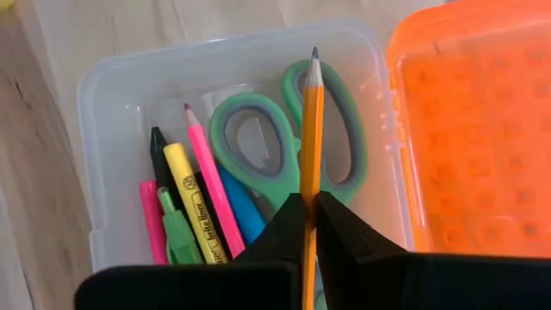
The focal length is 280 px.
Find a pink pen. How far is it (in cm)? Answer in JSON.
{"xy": [210, 180], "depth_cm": 13.1}
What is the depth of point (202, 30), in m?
0.154
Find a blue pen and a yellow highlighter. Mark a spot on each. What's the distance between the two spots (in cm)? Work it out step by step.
Blue pen: at (242, 207), depth ≈ 13.4 cm
Yellow highlighter: at (192, 200), depth ≈ 13.1 cm
Gap in the image plane ≈ 2.3 cm
Depth gap = 13.4 − 13.1 = 0.3 cm
Total distance = √(gap in the image plane² + depth gap²) = √(2.3² + 0.3²) = 2.3 cm
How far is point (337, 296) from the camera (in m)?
0.072
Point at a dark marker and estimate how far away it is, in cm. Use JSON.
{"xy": [161, 155], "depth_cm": 14.1}
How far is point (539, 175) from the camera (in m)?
0.137
